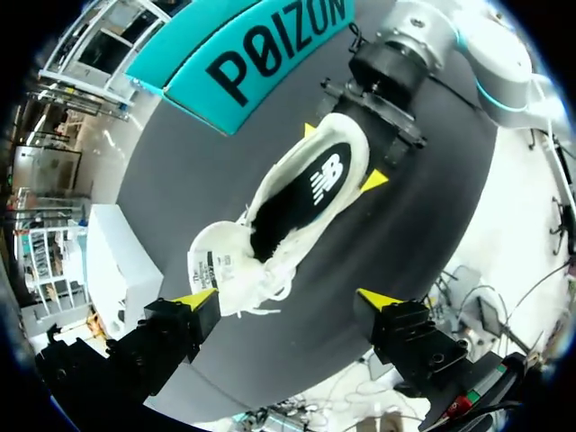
Q: I'm wondering how far the spot at pixel (317, 190) is from the spot at pixel (363, 246). Answer in inches. Number only.
A: 4.0
Q: Taking 8 in as the threshold, is the spot at pixel (217, 142) beyond it from the camera? Yes or no?
A: yes
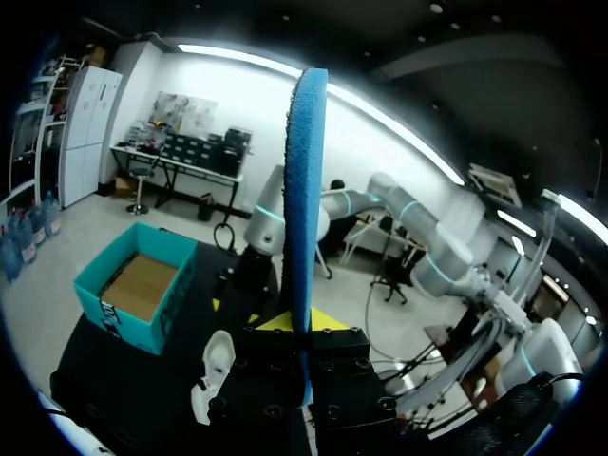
Q: I'm wondering how far the spot at pixel (184, 234) is from the spot at pixel (192, 253). Answer in inches. Number only.
A: 76.4
Q: Taking 60 in as the threshold, is the spot at pixel (204, 266) beyond it from the camera? Yes or no?
A: no
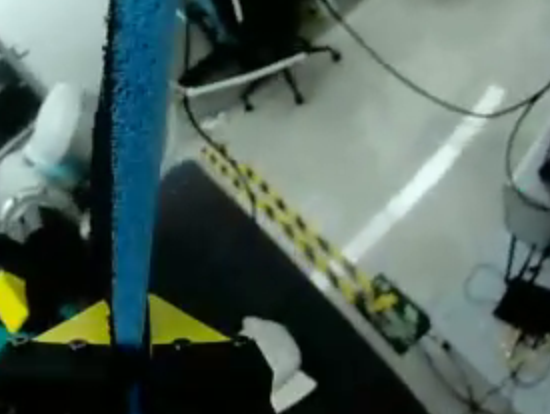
Q: I'm wondering how far the white shoe seen at (279, 351) is from the spot at pixel (53, 9). Answer in inches. Number only.
A: 116.7
Q: Taking 10 in as the threshold, is the white shoe seen at (279, 351) beyond it from the camera? Yes or no?
A: yes
